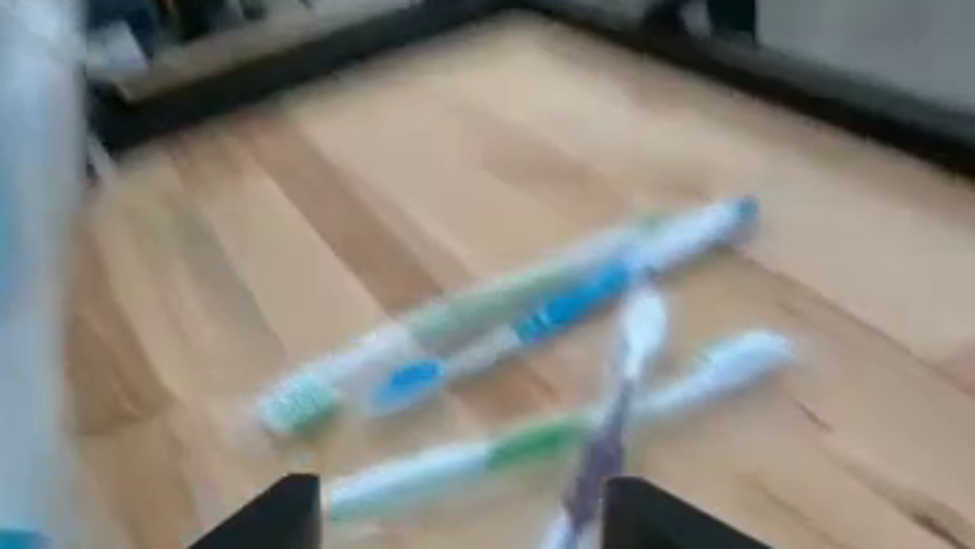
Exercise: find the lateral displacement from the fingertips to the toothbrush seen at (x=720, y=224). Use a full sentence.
Compared with the fingertips, the toothbrush seen at (x=720, y=224) sits off to the side by 124mm right.
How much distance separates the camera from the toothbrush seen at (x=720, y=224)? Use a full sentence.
The distance between the lens and the toothbrush seen at (x=720, y=224) is 357mm.
